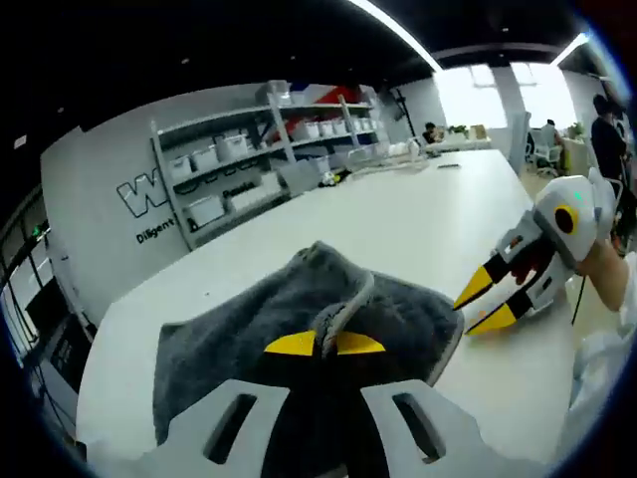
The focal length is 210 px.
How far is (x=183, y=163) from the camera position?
178.3 cm

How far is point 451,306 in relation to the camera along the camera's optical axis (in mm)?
192

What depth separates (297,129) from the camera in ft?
9.781

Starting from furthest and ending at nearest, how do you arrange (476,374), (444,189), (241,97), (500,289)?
(241,97) > (444,189) > (500,289) > (476,374)

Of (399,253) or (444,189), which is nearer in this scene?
(399,253)

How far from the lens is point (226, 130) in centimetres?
253.5

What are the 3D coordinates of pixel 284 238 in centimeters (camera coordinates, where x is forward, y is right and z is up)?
(62.0, -11.6, 0.1)

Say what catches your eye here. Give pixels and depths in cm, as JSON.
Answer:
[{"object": "white table", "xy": [419, 229], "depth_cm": 40.6}, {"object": "grey towel", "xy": [249, 338], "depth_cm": 23.0}]

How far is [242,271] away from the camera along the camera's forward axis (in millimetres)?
484

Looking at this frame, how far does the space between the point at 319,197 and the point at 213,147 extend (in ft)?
5.737

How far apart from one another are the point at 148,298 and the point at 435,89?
667.4 centimetres

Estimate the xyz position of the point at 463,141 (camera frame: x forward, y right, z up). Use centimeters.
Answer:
(268.9, 234.4, 162.2)

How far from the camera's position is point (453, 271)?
0.254 metres

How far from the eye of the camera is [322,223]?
64.2 centimetres

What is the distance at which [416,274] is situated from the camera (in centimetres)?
28.1

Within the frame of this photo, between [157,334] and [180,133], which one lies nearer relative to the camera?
[157,334]

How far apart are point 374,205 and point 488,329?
55.5 centimetres

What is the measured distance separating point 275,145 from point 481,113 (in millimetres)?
5216
